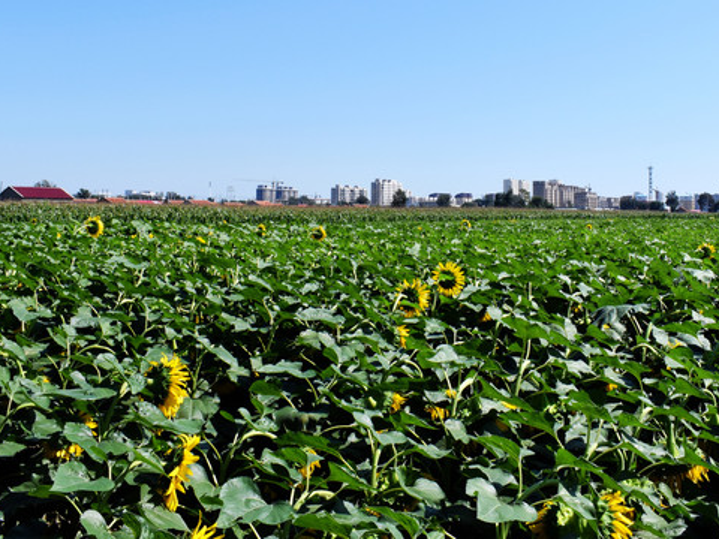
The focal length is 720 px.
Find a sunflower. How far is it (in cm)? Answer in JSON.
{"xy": [181, 470], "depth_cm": 199.5}
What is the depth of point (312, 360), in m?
2.93
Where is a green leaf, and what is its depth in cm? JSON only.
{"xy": [78, 479], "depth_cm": 180.0}
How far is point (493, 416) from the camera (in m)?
2.34
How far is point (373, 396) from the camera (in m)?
2.32
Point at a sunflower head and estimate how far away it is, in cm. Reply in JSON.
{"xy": [168, 384], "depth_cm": 241.4}
